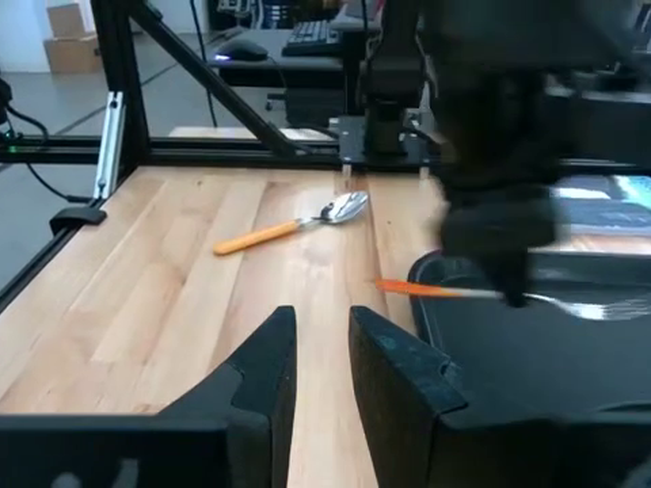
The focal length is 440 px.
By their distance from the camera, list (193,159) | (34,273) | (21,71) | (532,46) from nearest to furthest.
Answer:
1. (532,46)
2. (34,273)
3. (193,159)
4. (21,71)

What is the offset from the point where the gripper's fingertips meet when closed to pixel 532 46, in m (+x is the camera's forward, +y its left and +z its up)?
(0.061, -0.076, 0.093)

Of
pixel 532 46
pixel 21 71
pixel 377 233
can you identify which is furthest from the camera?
pixel 21 71

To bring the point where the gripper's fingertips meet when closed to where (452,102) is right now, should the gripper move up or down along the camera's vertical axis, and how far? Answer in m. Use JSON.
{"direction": "up", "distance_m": 0.093}

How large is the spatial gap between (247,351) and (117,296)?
1.137 feet

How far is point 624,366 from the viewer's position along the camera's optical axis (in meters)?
0.342

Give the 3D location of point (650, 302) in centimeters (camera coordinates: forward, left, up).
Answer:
(40.8, -28.3, -5.2)

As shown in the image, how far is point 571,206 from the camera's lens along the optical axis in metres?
0.543

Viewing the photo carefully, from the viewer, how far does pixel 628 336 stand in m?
0.369

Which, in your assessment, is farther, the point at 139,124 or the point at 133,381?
the point at 139,124

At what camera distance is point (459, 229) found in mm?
205

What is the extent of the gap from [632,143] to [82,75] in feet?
15.613

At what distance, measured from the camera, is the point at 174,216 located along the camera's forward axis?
50.4cm

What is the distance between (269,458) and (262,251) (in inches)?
15.47

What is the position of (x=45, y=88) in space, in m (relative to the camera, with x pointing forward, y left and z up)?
(3.596, 2.433, 1.351)

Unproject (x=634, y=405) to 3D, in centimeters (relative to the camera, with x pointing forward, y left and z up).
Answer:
(31.2, -20.6, -10.9)

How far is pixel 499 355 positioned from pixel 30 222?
228.4 centimetres

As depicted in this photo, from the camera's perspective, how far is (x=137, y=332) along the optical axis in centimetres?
34.1

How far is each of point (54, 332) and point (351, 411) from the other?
24.2 centimetres

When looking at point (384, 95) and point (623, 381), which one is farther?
point (384, 95)

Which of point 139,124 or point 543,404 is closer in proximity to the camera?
point 543,404

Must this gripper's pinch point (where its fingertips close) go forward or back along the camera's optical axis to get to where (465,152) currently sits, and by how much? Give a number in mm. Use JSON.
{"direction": "forward", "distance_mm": 138}

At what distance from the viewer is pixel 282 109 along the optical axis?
3.345 ft

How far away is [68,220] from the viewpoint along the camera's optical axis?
475 millimetres

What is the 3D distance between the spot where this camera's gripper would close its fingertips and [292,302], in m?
0.277

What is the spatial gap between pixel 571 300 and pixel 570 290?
14 mm

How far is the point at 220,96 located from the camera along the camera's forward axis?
1.904 ft
